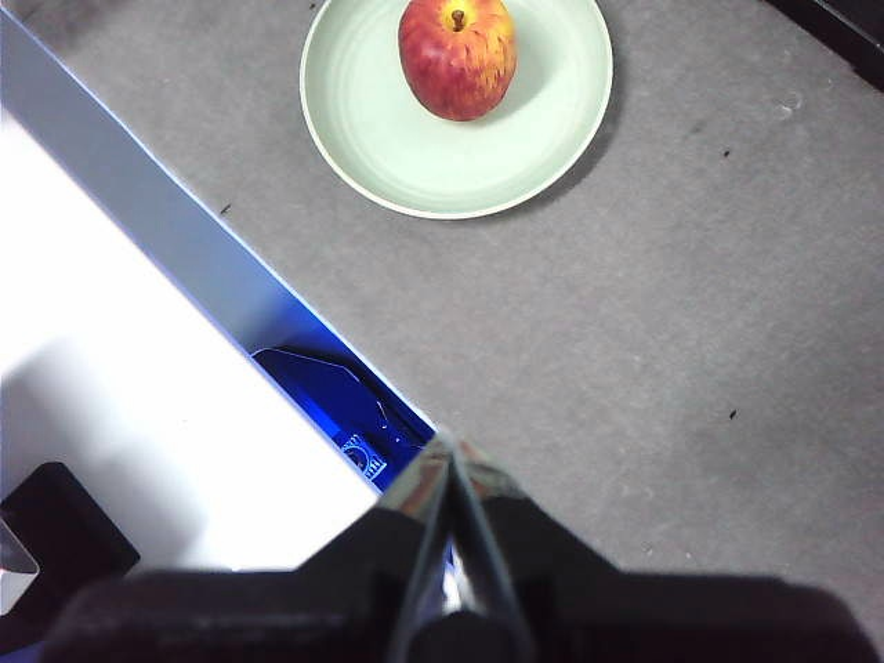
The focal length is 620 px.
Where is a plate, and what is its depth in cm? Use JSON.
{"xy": [415, 152], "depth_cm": 41.8}
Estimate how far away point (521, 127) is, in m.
0.413
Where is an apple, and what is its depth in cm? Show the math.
Pixel: (456, 54)
Edge pixels: (401, 60), (517, 60)
Apparent size = 517 − 401 = 116 px
Physical size ≈ 6.9 cm
Depth = focal length × physical size ÷ apparent size = 620 × 6.9 ÷ 116 = 36.9 cm
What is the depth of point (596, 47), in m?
0.401
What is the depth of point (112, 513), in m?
0.383
